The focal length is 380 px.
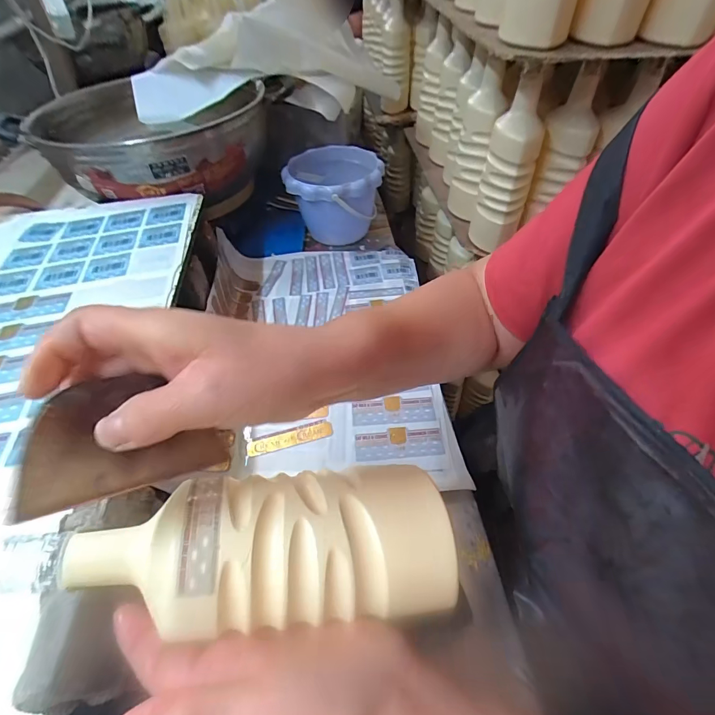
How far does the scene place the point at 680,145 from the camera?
0.187 m

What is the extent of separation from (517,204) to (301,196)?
0.328 metres

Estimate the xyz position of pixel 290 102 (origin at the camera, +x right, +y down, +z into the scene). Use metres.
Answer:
(-0.118, -0.445, 0.698)

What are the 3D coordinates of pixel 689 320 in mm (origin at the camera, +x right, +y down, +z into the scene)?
(160, -17, 181)

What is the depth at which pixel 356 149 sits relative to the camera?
0.679 metres

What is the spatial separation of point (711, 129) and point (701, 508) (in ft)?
0.562

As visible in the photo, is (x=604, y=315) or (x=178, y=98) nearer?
(x=604, y=315)

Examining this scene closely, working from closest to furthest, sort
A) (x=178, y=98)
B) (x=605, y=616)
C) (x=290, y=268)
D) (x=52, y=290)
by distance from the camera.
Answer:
1. (x=605, y=616)
2. (x=52, y=290)
3. (x=290, y=268)
4. (x=178, y=98)

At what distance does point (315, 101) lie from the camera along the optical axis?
27.24 inches

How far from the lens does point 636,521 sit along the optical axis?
0.627 feet

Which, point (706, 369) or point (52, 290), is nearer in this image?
point (706, 369)

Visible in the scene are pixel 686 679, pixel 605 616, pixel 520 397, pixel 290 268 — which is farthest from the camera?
pixel 290 268

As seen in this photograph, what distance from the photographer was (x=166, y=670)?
0.187m

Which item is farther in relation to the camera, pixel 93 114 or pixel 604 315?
pixel 93 114

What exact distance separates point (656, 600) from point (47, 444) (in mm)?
299

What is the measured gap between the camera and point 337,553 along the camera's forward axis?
0.220m

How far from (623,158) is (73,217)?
619 millimetres

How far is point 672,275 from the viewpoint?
0.620 feet

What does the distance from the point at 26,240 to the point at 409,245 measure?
3.849 feet

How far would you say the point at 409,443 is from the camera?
16.28 inches

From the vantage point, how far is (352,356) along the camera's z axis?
212 millimetres

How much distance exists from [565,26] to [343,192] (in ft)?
1.039

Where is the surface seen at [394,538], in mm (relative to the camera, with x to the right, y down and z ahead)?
(23, 114, 234)
